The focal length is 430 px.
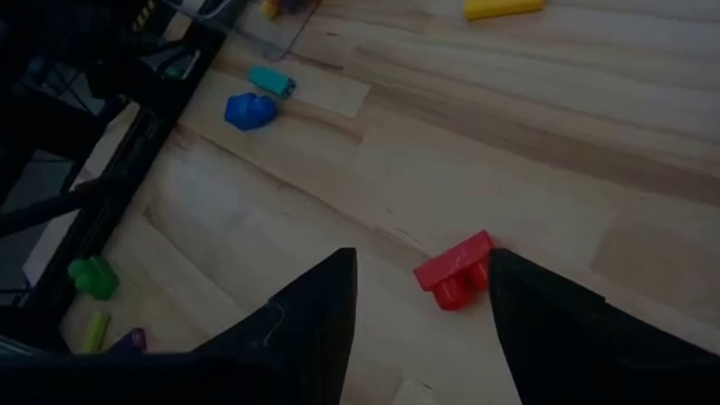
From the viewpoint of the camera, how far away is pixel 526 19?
38.3 cm

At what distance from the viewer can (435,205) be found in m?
0.375

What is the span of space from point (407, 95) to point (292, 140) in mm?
148

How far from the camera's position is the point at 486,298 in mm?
327

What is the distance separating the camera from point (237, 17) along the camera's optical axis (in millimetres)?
643

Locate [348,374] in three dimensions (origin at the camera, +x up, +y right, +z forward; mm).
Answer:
(-146, -9, 369)

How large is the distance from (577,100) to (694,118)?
3.20 inches

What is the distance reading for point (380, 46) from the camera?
0.471 meters

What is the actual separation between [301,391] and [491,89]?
36.7 cm

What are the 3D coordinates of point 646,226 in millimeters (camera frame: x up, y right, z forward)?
(-16, 198, 284)

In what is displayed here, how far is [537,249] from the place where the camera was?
1.042ft

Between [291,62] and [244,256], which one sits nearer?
[244,256]

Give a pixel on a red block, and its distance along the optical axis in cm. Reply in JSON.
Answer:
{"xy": [454, 273], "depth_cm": 31.4}

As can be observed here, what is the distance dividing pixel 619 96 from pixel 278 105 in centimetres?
37.1

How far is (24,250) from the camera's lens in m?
0.763

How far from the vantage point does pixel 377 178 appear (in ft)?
1.368

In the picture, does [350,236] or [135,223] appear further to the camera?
[135,223]

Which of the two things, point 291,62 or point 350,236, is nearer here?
point 350,236
